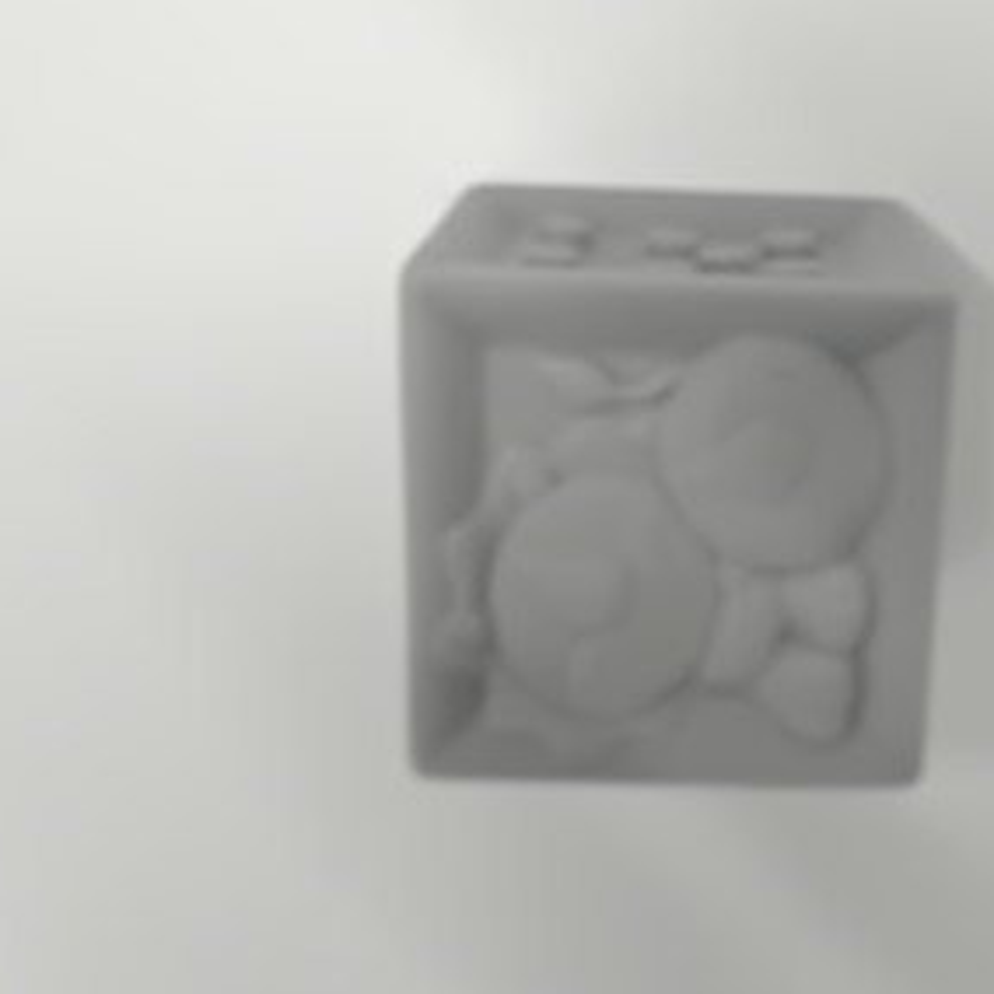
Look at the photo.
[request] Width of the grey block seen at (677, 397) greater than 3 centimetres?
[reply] Yes.
